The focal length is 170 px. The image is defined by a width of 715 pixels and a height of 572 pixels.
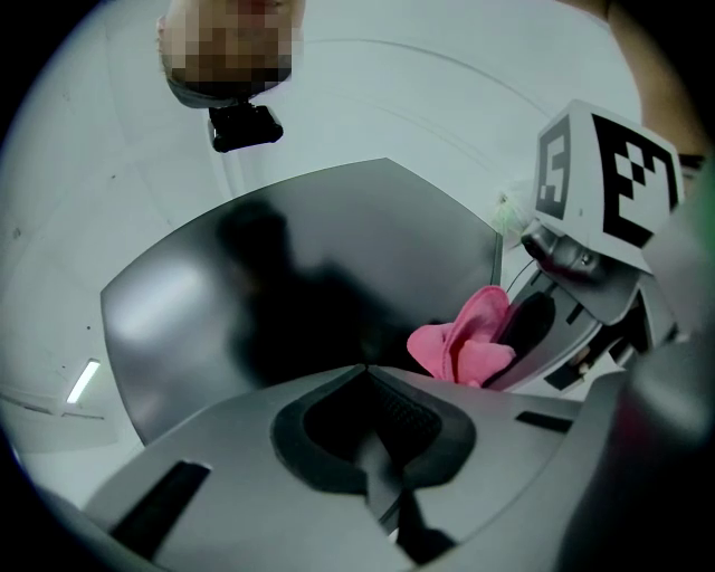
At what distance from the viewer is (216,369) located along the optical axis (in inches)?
4.13

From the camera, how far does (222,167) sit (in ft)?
3.501

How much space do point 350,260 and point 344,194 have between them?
12.7 centimetres

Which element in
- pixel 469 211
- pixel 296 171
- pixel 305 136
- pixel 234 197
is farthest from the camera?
pixel 234 197

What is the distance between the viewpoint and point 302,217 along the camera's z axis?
0.198m

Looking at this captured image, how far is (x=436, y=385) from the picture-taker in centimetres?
7.2

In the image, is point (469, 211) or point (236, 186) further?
point (236, 186)

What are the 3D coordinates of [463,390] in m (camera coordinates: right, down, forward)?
(0.048, 0.049, 0.064)

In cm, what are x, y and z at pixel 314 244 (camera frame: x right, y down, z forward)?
(-5.2, -4.6, 18.3)

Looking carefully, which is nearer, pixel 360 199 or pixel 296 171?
pixel 360 199

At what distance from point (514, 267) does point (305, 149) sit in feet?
4.520

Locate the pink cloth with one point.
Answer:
(469, 341)

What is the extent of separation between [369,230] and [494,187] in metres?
0.665

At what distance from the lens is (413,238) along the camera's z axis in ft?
0.757

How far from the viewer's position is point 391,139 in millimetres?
633

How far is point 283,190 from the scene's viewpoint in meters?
0.215

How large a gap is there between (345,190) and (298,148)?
120.7 centimetres

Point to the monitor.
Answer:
(303,292)

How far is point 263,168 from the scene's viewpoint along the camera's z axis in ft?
4.667
